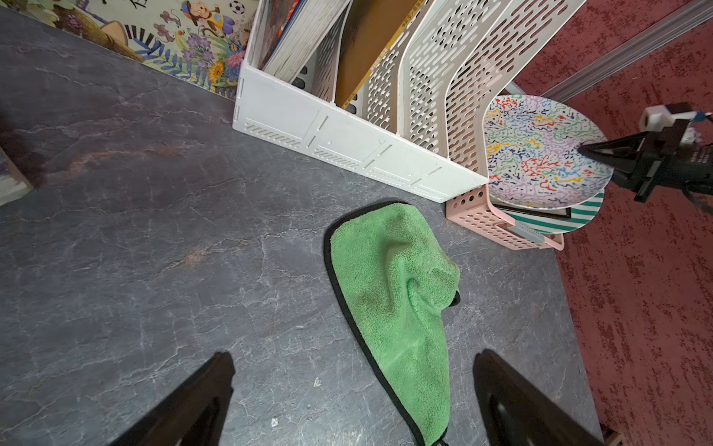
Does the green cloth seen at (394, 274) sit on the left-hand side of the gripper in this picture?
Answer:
Nope.
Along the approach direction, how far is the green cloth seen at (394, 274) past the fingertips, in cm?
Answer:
18.0 centimetres.
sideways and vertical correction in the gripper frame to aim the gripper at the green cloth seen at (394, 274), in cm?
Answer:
Right by 5.0 centimetres, down by 10.3 centimetres.
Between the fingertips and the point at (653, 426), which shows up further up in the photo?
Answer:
The fingertips.
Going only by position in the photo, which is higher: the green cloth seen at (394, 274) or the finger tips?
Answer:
The green cloth seen at (394, 274).
